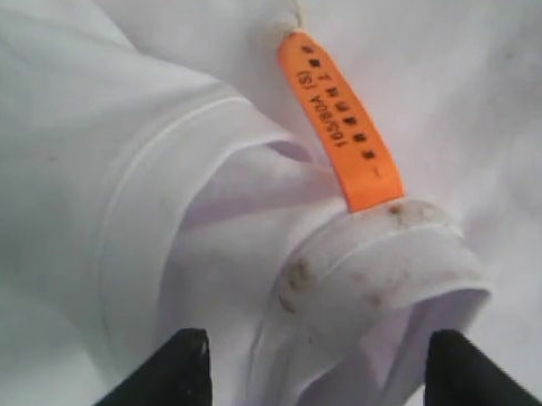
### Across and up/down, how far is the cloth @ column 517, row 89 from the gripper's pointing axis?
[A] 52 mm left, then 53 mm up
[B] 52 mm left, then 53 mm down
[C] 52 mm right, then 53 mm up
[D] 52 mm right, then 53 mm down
C

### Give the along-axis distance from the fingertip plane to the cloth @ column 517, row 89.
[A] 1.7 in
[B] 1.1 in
A

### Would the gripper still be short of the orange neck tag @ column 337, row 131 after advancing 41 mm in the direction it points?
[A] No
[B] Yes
A

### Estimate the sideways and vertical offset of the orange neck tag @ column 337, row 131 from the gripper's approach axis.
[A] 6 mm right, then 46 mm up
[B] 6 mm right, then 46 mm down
A

